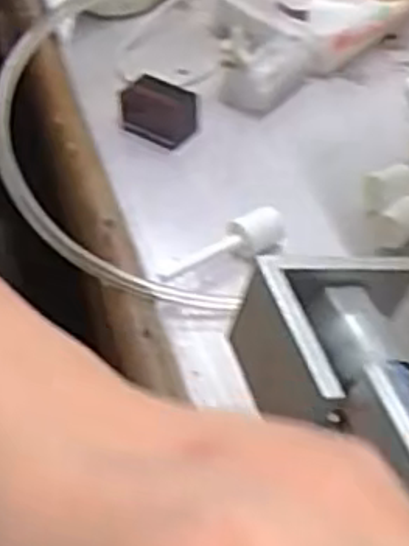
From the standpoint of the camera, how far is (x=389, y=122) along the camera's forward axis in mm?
492

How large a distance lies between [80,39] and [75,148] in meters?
0.121

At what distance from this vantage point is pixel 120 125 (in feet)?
1.659

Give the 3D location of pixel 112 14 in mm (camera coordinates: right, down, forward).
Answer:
(-58, -162, 579)

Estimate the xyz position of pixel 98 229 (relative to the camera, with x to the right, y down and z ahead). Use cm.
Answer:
(-5.2, -2.1, 43.7)

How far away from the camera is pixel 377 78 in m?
0.524

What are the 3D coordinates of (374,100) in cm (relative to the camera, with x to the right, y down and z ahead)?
(9.4, -9.5, 51.1)

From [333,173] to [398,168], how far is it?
33 mm

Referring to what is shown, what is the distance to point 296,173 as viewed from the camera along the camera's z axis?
1.538 ft

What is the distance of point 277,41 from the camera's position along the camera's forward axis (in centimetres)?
51.3

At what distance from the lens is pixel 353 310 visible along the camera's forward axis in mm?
292

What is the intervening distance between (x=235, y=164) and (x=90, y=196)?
81 mm

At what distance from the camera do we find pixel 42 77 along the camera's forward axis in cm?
51.1

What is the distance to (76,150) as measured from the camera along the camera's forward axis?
1.554 feet

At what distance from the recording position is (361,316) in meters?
0.293
